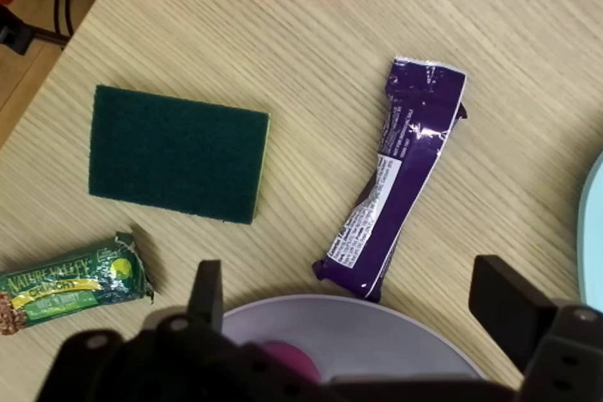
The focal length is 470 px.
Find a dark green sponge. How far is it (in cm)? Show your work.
Location: (175, 148)
Opposite edges: (91, 141), (261, 169)
Span in pixels = √((261 - 91)² + (169 - 141)²) = 172 px
True span ≈ 10.9 cm
Depth = focal length · true span / span in pixels = 470 · 10.9 / 172 = 29.8 cm
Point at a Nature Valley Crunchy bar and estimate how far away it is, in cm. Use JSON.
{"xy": [93, 277], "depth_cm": 30.6}
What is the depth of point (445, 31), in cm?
26.8
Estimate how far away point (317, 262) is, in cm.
29.4
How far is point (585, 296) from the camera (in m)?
0.273
